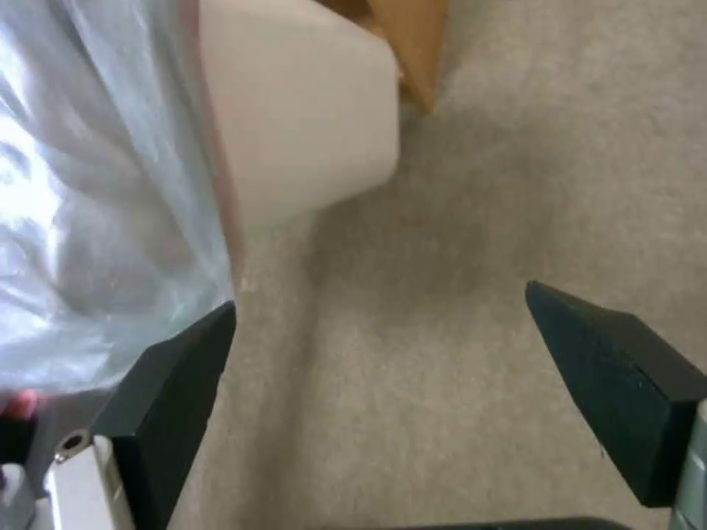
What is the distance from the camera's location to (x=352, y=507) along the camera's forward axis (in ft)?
1.488

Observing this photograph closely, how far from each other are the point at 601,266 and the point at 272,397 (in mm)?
445

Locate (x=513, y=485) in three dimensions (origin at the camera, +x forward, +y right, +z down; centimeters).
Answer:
(37.3, 16.7, 17.4)

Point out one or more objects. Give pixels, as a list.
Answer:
- bag (103, 221)

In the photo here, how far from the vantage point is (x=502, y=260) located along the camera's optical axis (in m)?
0.421

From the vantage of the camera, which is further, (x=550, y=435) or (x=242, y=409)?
(x=242, y=409)

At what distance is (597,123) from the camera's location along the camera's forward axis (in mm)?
404

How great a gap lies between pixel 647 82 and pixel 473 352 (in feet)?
0.959

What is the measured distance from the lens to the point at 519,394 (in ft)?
1.265

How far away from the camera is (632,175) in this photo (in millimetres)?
378

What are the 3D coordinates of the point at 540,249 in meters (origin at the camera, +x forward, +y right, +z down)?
(0.403, 0.210, -0.012)

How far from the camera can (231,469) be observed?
1.850ft

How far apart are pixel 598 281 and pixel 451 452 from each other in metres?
0.209

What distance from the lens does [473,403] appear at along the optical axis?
1.332 ft

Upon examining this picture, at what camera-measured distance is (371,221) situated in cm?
51.5

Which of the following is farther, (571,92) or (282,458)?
(282,458)

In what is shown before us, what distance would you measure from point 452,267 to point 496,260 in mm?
52

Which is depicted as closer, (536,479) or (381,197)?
(536,479)
